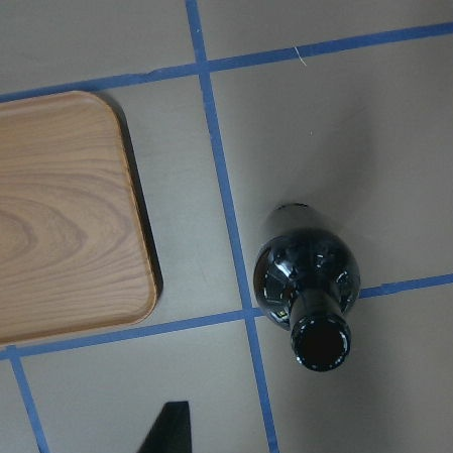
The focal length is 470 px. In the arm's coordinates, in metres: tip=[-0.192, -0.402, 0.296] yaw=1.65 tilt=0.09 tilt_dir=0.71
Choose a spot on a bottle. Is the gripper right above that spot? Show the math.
Bottle: pixel (307, 274)
Going straight down, the gripper lands at: (313, 342)
Gap right in the picture ≈ 0.003 m
Gap up in the picture ≈ 0.014 m
Picture right, in the arm's axes = (cos(yaw), sin(yaw)) = (cos(1.65), sin(1.65)) = (-0.079, 0.997)
Picture up, in the arm's axes = (-sin(yaw), cos(yaw)) = (-0.997, -0.079)
Move = gap right × picture right + gap up × picture up = 0.003 × (-0.079, 0.997) + 0.014 × (-0.997, -0.079) = (-0.014, 0.002) m
New position = tip + move = (-0.192, -0.402) + (-0.014, 0.002) = (-0.206, -0.400) m
Distance to move = √((-0.014)² + 0.002²) = 0.014 m
Lined up (within 0.02 m)? 0.014 < 0.02, so yes
